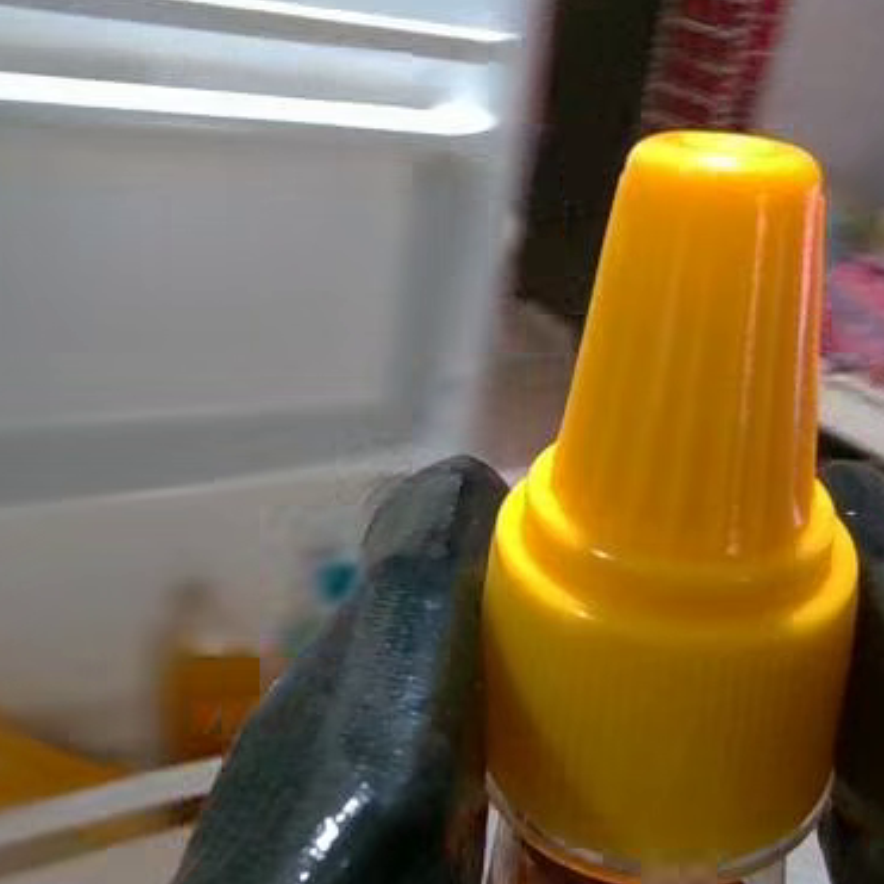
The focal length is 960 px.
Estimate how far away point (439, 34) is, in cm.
46.3
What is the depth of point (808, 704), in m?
0.071
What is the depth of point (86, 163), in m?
0.438
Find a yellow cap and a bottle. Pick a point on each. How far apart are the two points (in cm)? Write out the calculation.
Yellow cap: pixel (673, 575), depth ≈ 6.6 cm
Bottle: pixel (213, 670), depth ≈ 62.1 cm
Gap in the image plane ≈ 26.9 cm
Depth gap = 62.1 − 6.6 = 55.5 cm
Straight-line distance = √(gap in the image plane² + depth gap²) = √(26.9² + 55.5²) = 61.7 cm
